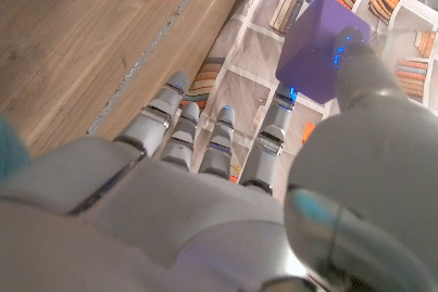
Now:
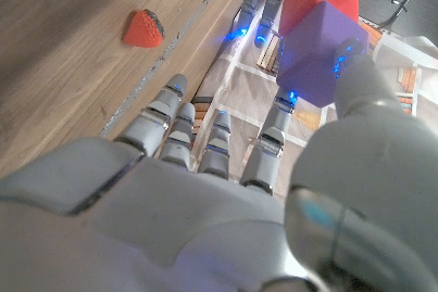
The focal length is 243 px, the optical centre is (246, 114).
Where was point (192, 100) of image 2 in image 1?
[205, 60]
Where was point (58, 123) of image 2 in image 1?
[85, 69]
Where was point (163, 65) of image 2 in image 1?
[178, 21]
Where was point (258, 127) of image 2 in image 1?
[268, 89]
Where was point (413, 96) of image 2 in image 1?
[429, 61]
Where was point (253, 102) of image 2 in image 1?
[265, 64]
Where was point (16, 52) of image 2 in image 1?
out of view
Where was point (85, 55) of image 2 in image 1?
[107, 4]
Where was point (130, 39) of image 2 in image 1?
out of view
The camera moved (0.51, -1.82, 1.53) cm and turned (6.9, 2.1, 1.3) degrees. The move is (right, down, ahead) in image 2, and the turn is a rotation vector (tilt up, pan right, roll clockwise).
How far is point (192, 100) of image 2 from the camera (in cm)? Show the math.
In image 1: (205, 60)
Lens distortion: small
Without the rotation = (205, 60) rotated by (-6.9, -2.1, -1.3) degrees = (196, 91)
Disparity in y = 91 - 100 = -9 px, too small to triangulate
Depth by eye: about 67.1 cm
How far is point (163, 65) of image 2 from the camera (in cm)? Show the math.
In image 1: (178, 21)
Lens distortion: small, but non-square pixels can throw off triangulation
Depth by eye: about 43.0 cm
